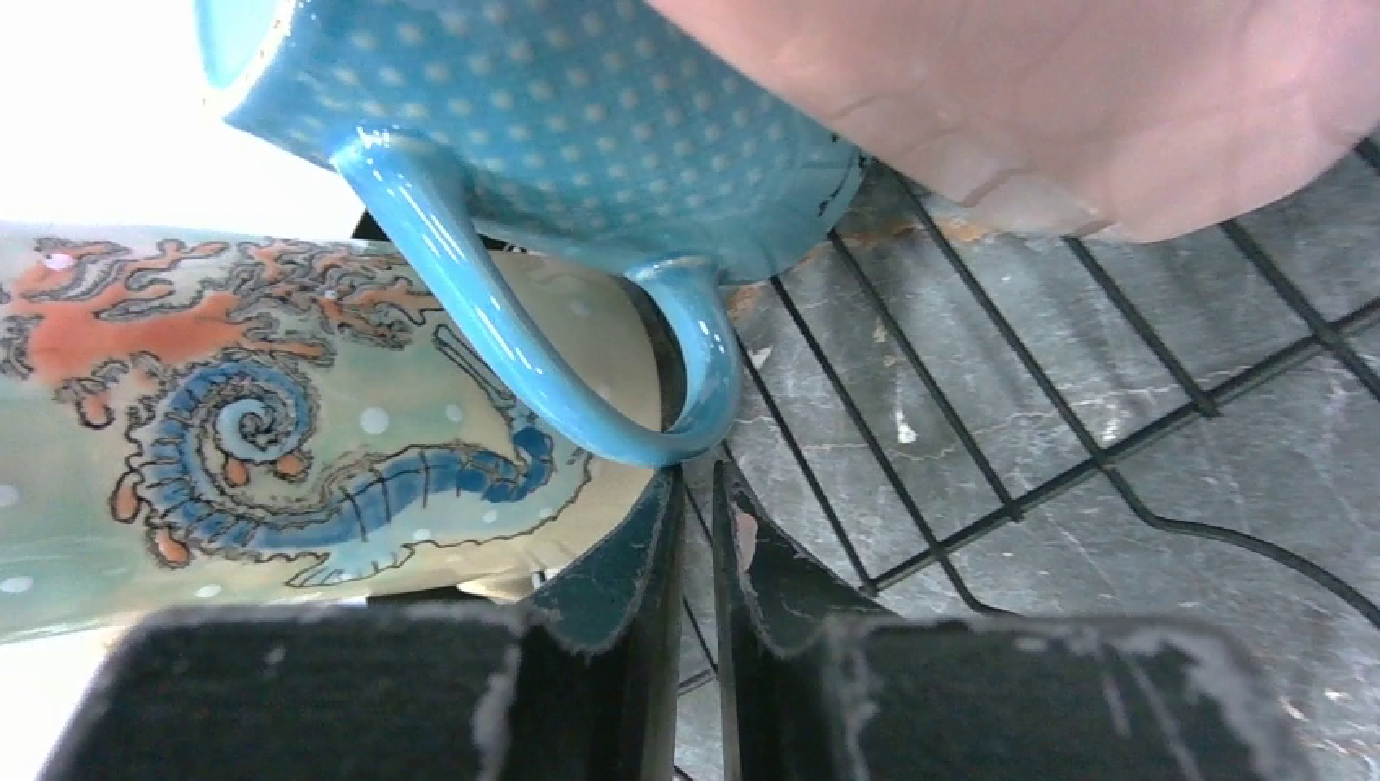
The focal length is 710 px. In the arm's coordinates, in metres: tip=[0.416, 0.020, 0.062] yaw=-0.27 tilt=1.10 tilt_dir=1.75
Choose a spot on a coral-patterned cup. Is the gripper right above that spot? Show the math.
Coral-patterned cup: pixel (270, 446)
Going straight down, the gripper lands at: (813, 468)
Gap right in the image ≈ -0.039 m
Gap up in the image ≈ 0.008 m
Image right, in the arm's axes = (cos(yaw), sin(yaw)) = (cos(-0.27), sin(-0.27)) = (0.964, -0.267)
Image up, in the arm's axes = (-sin(yaw), cos(yaw)) = (0.267, 0.964)
Move = gap right × image right + gap up × image up = -0.039 × (0.964, -0.267) + 0.008 × (0.267, 0.964) = (-0.035, 0.018) m
Target = tip + move = (0.416, 0.020) + (-0.035, 0.018) = (0.381, 0.038) m
Length of the move = √((-0.035)² + 0.018²) = 0.039 m
Lined up (within 0.02 m)? 0.039 ≥ 0.02, so no
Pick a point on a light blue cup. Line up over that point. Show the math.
Light blue cup: pixel (539, 122)
Going straight down, the gripper lands at: (813, 468)
Gap right in the image ≈ 0.025 m (measured parallel to the ground, though from here the point appears left of the landing spot)
Gap up in the image ≈ 0.051 m
Image right, in the arm's axes = (cos(yaw), sin(yaw)) = (cos(-0.27), sin(-0.27)) = (0.964, -0.267)
Image up, in the arm's axes = (-sin(yaw), cos(yaw)) = (0.267, 0.964)
Move = gap right × image right + gap up × image up = 0.025 × (0.964, -0.267) + 0.051 × (0.267, 0.964) = (0.038, 0.042) m
Target = tip + move = (0.416, 0.020) + (0.038, 0.042) = (0.454, 0.062) m
Length of the move = √(0.038² + 0.042²) = 0.057 m
Lined up before the move (within 0.02 m)? 0.057 ≥ 0.02, so no
